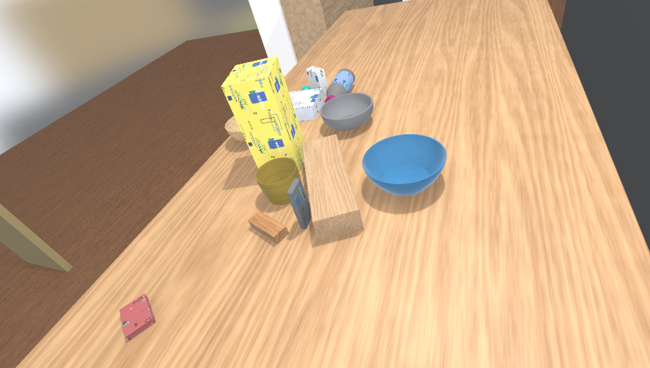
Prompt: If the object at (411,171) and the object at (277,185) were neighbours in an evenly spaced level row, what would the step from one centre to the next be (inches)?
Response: 8.4 inches.

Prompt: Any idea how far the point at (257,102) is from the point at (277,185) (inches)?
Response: 5.7 inches.

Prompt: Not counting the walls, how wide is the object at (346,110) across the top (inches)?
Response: 4.2 inches.

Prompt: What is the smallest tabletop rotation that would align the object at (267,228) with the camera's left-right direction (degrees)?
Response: 43°.

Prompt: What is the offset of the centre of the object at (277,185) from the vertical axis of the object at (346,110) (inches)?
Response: 9.3 inches.

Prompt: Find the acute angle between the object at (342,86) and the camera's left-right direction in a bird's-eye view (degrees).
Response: 72°.

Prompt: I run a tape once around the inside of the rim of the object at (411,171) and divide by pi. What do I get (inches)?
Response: 4.9 inches.

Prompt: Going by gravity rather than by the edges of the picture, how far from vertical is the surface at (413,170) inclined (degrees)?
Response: 90°.

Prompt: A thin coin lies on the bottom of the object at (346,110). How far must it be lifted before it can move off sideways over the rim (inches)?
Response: 1.6 inches.

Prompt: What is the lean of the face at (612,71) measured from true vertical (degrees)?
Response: 0°.

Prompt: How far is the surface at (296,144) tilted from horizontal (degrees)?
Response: 89°.

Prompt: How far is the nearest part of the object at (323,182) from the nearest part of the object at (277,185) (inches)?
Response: 0.5 inches.

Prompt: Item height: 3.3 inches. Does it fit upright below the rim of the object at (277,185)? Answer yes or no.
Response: No.

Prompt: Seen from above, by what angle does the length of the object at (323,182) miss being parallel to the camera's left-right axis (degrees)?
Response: 83°.

